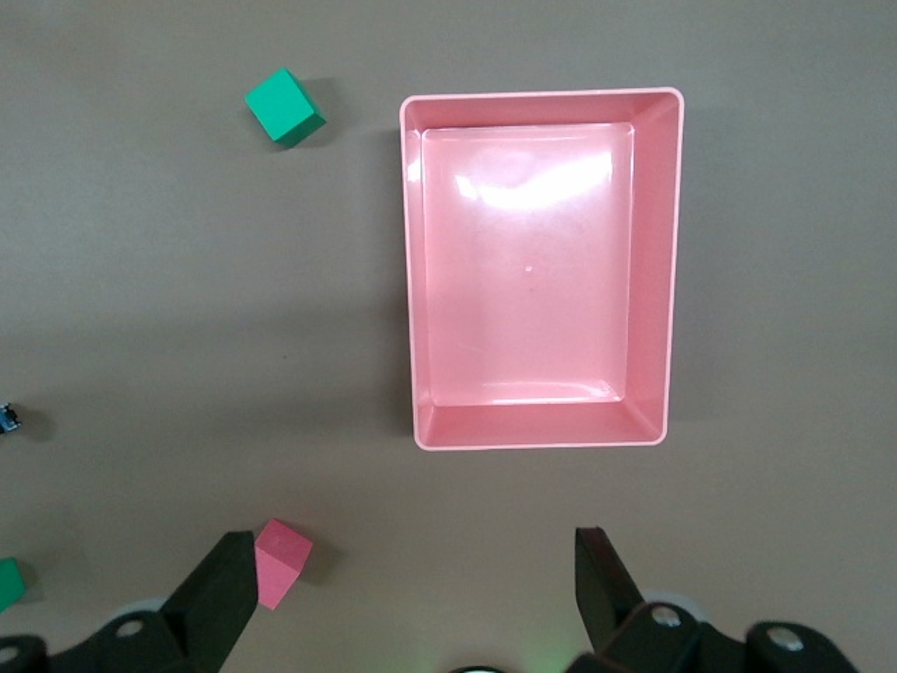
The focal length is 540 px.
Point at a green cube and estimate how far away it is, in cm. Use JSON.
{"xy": [282, 105], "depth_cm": 50.5}
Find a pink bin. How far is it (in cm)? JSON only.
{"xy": [543, 195], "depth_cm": 56.5}
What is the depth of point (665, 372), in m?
0.50
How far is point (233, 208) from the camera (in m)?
0.57
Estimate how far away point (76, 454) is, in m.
0.63
